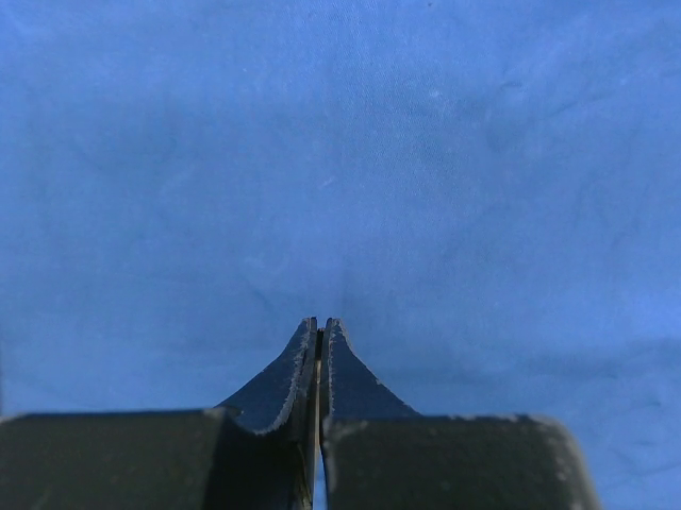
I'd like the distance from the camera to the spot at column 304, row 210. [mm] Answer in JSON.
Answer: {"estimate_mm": 165}
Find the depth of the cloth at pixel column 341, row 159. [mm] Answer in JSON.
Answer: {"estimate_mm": 161}
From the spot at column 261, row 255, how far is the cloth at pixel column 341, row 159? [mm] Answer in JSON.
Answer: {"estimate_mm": 50}
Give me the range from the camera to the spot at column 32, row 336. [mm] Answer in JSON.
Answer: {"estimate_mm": 165}
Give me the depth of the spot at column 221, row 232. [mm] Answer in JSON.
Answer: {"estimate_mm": 163}
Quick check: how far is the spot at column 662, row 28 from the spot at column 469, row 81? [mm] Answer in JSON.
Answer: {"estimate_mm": 80}
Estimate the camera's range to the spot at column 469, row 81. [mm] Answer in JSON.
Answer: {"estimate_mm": 158}
